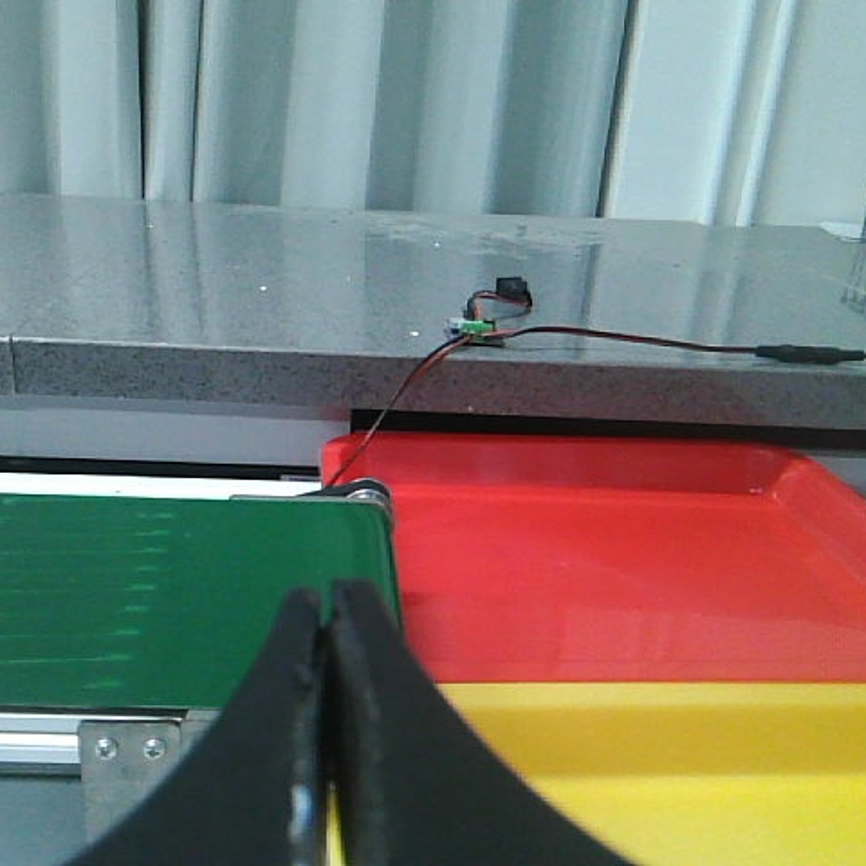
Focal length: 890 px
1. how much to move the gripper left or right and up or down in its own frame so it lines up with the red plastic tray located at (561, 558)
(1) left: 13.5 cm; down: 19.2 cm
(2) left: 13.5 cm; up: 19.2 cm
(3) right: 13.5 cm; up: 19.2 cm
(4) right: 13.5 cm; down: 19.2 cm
(4) right: 13.5 cm; down: 19.2 cm
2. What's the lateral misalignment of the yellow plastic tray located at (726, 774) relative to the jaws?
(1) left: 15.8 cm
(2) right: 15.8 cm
(2) right: 15.8 cm
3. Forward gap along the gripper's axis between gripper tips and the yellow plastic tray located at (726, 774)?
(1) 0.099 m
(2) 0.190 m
(2) 0.190 m
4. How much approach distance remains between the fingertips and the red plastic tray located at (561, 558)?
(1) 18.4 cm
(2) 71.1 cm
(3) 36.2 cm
(3) 36.2 cm
